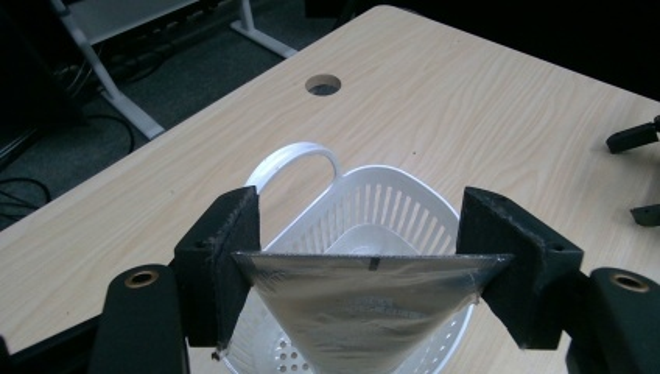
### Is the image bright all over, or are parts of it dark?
The tabletop is fairly well lit, but the background is quite dark.

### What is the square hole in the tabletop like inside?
The hole is round, not square, and looks dark inside.

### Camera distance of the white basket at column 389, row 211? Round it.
Roughly 27cm

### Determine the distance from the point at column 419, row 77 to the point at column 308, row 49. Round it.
Roughly 18cm

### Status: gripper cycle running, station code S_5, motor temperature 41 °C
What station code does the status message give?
S_5

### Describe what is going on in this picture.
A black two-fingered gripper is holding a shiny, silvery packet over a white plastic basket. The basket stands on a table with a light wood-grain top. Dark carpet, some cables and light-coloured metal legs can be seen in the background.

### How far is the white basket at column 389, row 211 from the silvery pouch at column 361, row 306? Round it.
Roughly 20cm

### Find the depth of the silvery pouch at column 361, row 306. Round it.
Roughly 8cm

